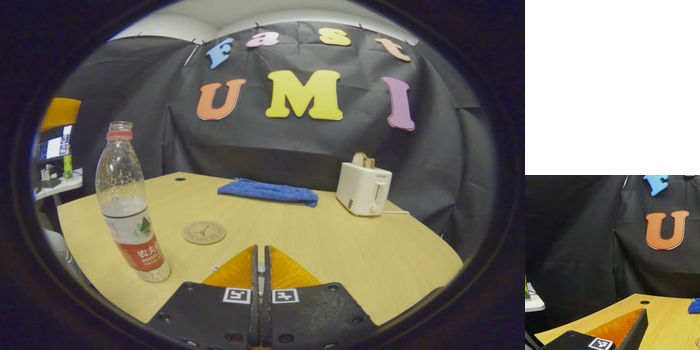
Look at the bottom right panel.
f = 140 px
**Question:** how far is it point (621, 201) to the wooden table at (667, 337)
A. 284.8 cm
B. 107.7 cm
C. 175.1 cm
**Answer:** B.

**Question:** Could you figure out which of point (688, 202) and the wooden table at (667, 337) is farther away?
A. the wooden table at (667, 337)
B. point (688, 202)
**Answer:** B.

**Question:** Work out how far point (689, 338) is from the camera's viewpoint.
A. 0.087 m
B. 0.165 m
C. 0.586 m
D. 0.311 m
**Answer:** D.

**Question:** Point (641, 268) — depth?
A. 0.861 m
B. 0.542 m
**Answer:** A.

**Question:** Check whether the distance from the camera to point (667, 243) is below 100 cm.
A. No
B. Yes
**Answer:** B.

